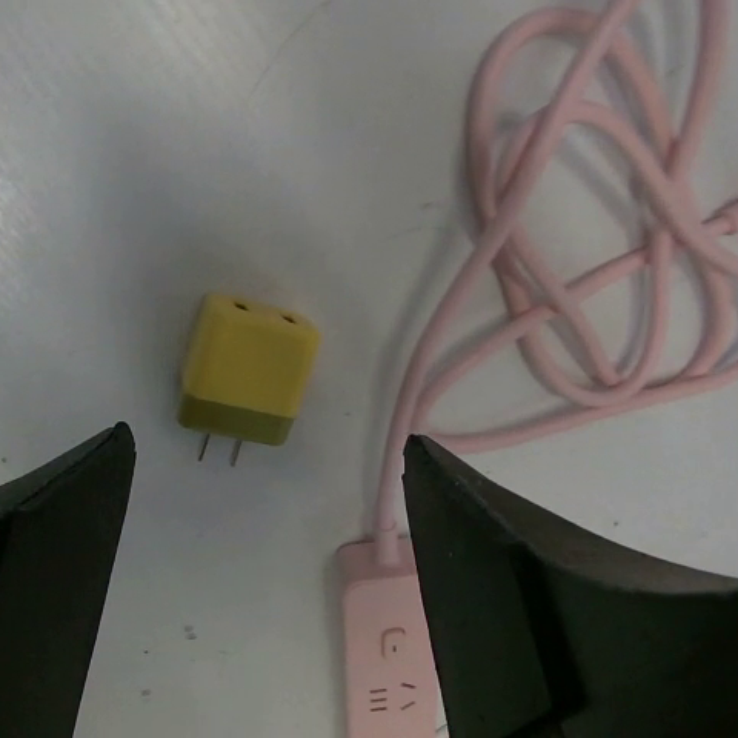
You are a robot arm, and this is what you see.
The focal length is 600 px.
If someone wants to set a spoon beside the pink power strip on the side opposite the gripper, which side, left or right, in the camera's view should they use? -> right
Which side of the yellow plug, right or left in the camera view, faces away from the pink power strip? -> left
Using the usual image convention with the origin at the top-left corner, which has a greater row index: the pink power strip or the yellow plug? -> the pink power strip
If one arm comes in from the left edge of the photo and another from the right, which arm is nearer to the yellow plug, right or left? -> left
